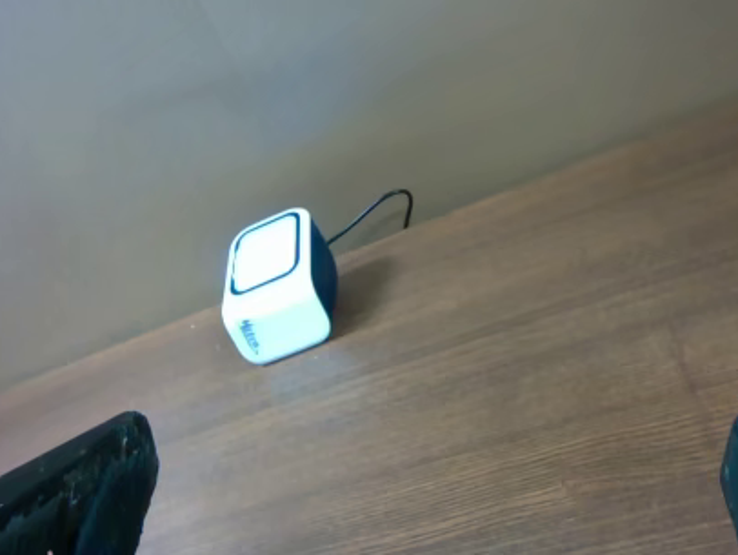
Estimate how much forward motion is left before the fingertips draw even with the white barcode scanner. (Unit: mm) 386 mm
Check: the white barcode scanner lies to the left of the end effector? yes
